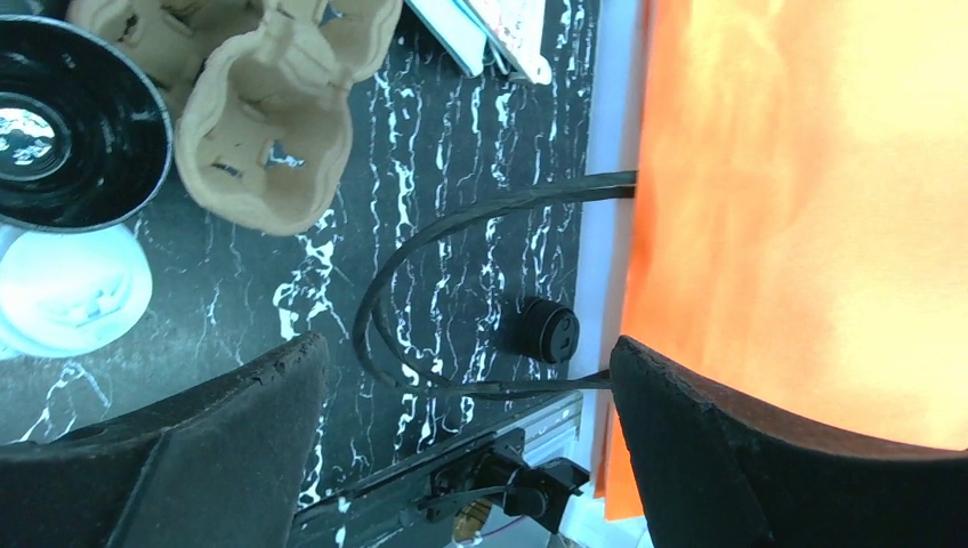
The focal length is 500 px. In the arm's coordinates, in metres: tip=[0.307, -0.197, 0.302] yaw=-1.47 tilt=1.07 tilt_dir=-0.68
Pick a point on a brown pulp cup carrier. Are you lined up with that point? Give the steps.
Brown pulp cup carrier: at (253, 69)
Going straight down, the gripper lands at: (137, 254)
Gap right in the picture ≈ 0.049 m
Gap up in the picture ≈ 0.110 m
Picture right, in the arm's axes = (cos(yaw), sin(yaw)) = (cos(-1.47), sin(-1.47)) = (0.101, -0.995)
Picture up, in the arm's axes = (-sin(yaw), cos(yaw)) = (0.995, 0.101)
Move = gap right × picture right + gap up × picture up = 0.049 × (0.101, -0.995) + 0.110 × (0.995, 0.101) = (0.114, -0.038) m
Target = tip + move = (0.307, -0.197) + (0.114, -0.038) = (0.421, -0.235) m
Distance to move = √(0.114² + (-0.038)²) = 0.120 m
Lined up (within 0.02 m)? 0.120 ≥ 0.02, so no
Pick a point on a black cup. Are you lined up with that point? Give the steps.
Black cup: at (86, 122)
Going straight down, the gripper lands at: (137, 254)
Gap right in the picture ≈ -0.019 m
Gap up in the picture ≈ 0.077 m
Picture right, in the arm's axes = (cos(yaw), sin(yaw)) = (cos(-1.47), sin(-1.47)) = (0.101, -0.995)
Picture up, in the arm's axes = (-sin(yaw), cos(yaw)) = (0.995, 0.101)
Move = gap right × picture right + gap up × picture up = -0.019 × (0.101, -0.995) + 0.077 × (0.995, 0.101) = (0.075, 0.027) m
Target = tip + move = (0.307, -0.197) + (0.075, 0.027) = (0.382, -0.170) m
Distance to move = √(0.075² + 0.027²) = 0.080 m
Lined up (within 0.02 m)? 0.080 ≥ 0.02, so no
